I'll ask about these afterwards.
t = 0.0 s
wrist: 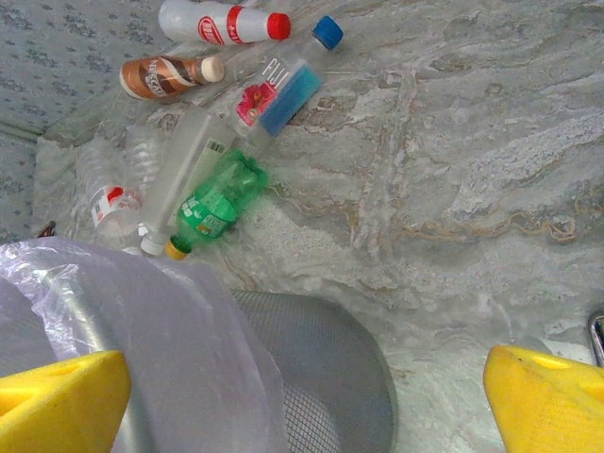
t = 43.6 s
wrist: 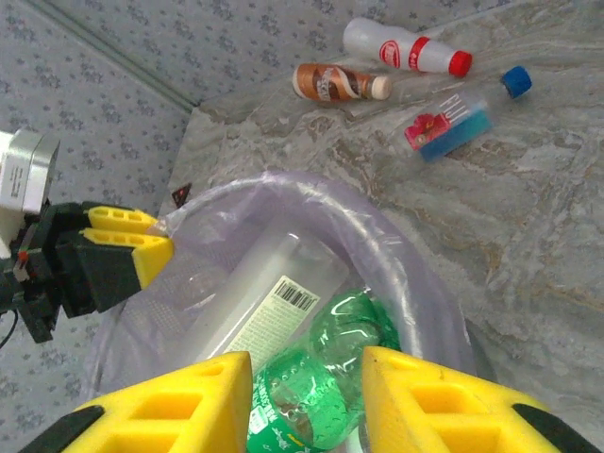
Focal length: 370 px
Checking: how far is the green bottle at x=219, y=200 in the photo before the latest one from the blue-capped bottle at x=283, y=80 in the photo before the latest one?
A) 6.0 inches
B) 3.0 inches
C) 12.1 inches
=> A
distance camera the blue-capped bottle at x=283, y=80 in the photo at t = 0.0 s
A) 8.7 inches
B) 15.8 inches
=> B
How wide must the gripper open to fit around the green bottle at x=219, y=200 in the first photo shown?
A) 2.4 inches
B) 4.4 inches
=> A
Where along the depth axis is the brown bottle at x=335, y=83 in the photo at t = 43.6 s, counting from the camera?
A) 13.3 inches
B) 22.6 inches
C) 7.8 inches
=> B
